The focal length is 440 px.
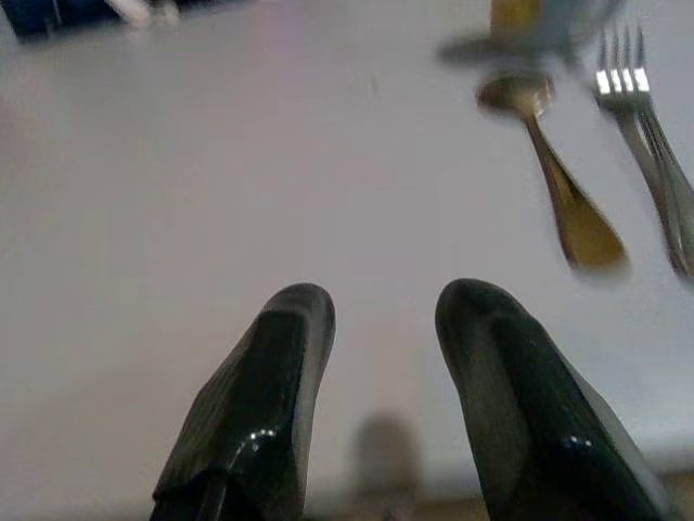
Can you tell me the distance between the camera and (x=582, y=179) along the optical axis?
0.203m

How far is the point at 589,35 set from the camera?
29.1cm

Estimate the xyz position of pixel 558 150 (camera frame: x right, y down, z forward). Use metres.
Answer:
(0.107, -0.056, 0.223)

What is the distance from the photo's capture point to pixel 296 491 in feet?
0.223

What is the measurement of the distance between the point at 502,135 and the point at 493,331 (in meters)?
0.197

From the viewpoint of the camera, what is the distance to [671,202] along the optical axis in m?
0.179

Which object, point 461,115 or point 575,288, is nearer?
point 575,288

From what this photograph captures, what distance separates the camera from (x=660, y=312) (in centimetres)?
14.9

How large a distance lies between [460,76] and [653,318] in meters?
0.219

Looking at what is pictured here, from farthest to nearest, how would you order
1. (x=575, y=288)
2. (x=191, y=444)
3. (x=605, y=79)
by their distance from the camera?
(x=605, y=79)
(x=575, y=288)
(x=191, y=444)

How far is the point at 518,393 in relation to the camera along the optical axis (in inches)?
2.52

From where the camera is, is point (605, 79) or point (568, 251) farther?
point (605, 79)

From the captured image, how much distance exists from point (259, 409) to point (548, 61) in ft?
1.035

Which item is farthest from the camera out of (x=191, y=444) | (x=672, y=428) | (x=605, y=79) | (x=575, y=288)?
(x=605, y=79)

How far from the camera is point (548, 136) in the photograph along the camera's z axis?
23.6 centimetres

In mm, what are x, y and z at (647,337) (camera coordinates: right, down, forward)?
(99, 26, 144)

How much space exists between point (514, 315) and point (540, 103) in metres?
0.228

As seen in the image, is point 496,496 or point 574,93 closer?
point 496,496

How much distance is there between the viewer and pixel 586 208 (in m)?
0.187

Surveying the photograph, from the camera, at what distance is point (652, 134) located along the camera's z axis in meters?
0.211

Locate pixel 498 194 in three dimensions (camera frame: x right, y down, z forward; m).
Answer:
(0.070, -0.030, 0.206)

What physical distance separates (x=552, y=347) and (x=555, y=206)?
142 millimetres
